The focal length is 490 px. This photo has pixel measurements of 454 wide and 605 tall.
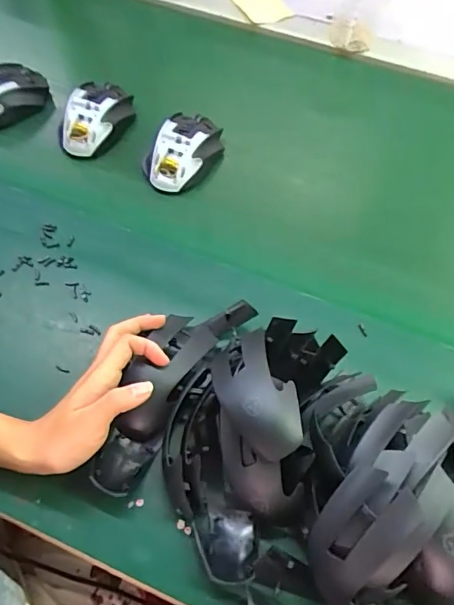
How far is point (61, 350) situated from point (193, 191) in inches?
9.51

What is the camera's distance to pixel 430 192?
645 mm

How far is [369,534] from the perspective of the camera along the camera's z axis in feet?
1.020

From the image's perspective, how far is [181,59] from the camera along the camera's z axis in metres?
0.705

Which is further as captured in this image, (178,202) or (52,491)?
(178,202)

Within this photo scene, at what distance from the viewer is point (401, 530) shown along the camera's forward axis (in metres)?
0.305

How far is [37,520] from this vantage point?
37.8cm

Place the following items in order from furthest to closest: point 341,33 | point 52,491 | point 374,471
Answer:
point 341,33, point 52,491, point 374,471

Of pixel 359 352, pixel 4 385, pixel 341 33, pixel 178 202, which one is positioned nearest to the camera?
pixel 4 385

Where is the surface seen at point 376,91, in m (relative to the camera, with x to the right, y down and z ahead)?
(0.202, -0.286, 0.682)

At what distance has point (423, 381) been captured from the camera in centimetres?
49.7

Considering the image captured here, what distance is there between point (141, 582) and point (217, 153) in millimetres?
451

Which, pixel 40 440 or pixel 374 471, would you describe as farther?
pixel 40 440

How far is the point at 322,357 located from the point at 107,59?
1.804ft

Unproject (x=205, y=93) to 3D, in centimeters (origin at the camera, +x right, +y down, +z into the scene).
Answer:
(-3.0, -28.2, 67.1)

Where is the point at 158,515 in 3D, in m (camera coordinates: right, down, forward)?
(-0.056, 0.174, 0.386)

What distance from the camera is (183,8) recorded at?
74.2 centimetres

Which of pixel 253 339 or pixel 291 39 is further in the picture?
pixel 291 39

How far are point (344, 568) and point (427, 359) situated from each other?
24.5 centimetres

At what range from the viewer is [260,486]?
13.86 inches

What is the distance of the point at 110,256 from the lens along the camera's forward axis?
1.702 feet

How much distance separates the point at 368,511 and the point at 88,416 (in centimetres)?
20.4

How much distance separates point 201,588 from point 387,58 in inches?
28.10
